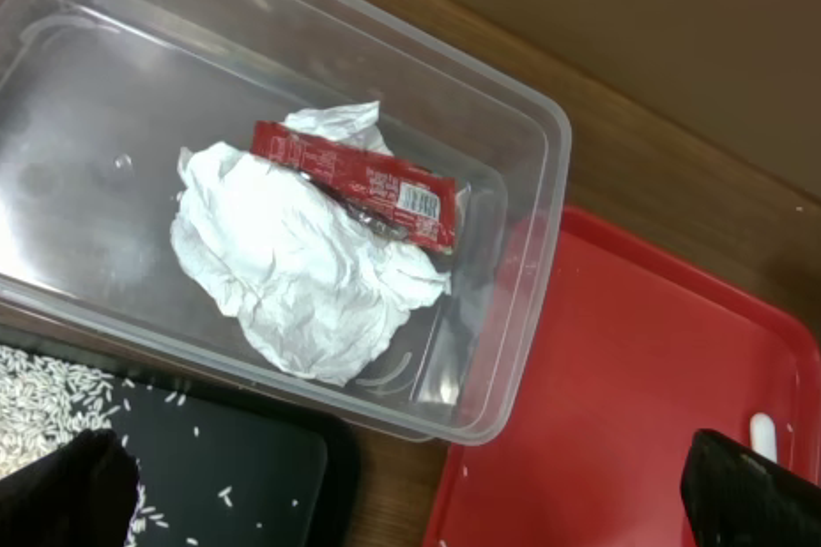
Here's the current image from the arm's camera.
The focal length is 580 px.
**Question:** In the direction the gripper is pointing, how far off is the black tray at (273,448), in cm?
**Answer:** 16.6 cm

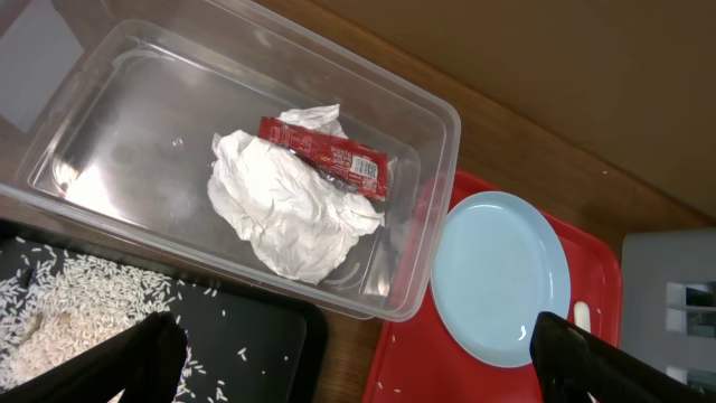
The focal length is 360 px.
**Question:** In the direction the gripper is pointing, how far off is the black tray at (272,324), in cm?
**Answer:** 16.6 cm

